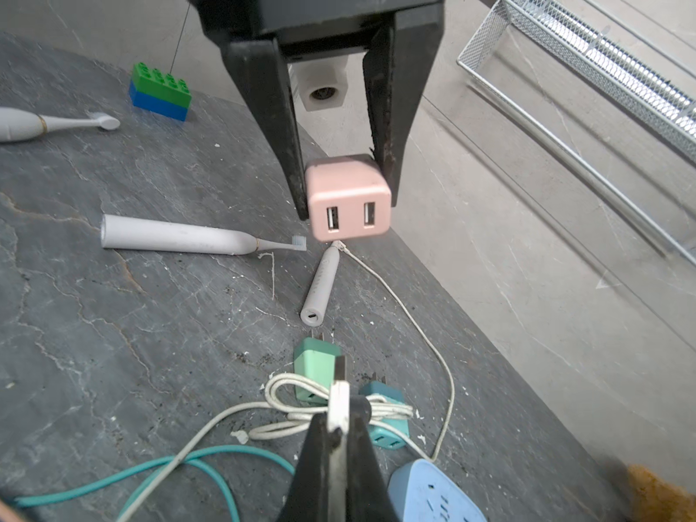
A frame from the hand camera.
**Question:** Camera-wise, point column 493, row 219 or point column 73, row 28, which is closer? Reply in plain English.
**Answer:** That's point column 73, row 28.

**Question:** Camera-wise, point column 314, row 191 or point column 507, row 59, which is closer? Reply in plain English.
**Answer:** That's point column 314, row 191.

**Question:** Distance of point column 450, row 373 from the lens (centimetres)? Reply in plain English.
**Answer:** I'd estimate 42.5 centimeters.

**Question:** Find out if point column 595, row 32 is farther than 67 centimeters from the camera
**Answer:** No.

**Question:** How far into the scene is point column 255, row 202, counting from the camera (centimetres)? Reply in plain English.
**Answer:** Depth: 39.5 centimeters.

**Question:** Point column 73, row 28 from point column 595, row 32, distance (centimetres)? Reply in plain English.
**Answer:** They're about 75.8 centimeters apart.

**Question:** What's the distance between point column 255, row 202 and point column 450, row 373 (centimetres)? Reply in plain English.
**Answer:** That's roughly 35.5 centimeters.

